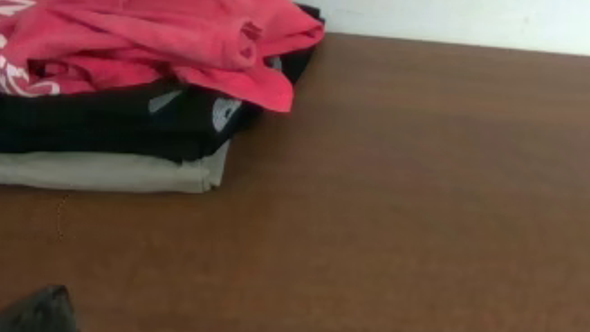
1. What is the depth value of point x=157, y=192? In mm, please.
The range from the camera to point x=157, y=192 is 405 mm.
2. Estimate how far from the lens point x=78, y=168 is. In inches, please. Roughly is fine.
Looking through the camera, point x=78, y=168 is about 16 in away.
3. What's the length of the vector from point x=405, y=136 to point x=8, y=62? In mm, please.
The Euclidean distance from point x=405, y=136 to point x=8, y=62 measures 284 mm.
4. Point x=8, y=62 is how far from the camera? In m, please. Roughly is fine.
The distance from the camera to point x=8, y=62 is 0.40 m.
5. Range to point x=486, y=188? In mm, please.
Measured from the camera, point x=486, y=188 is 408 mm away.
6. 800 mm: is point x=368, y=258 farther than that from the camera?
No
